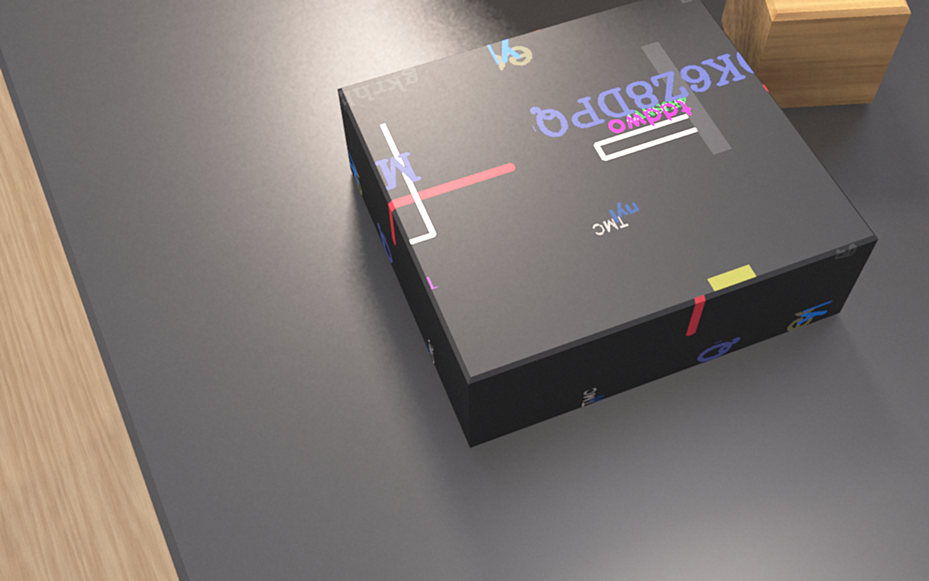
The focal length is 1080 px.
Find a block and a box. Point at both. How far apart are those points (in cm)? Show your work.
Block: at (817, 46), depth: about 24.4 cm
Box: at (596, 210), depth: about 21.1 cm
Gap in the image plane: about 6.7 cm
Depth gap = 24.4 - 21.1 = 3.3 cm
Total distance = sqrt(gap in the image plane^2 + depth gap^2) = sqrt(6.7^2 + 3.3^2) = 7.5 cm
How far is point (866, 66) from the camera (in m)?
0.250
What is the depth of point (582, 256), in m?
0.205
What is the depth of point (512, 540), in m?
0.204
